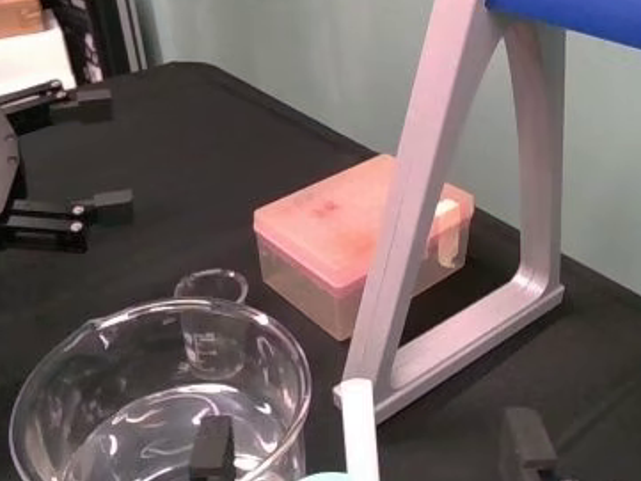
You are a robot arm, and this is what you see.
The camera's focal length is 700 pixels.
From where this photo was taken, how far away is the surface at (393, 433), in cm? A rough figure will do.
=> around 36cm
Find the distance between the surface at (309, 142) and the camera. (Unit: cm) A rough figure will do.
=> around 63cm
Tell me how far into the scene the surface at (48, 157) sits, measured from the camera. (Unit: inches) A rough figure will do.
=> around 25in
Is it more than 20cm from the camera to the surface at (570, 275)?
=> yes
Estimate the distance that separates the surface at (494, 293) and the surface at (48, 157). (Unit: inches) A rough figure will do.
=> around 16in
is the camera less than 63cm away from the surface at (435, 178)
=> yes
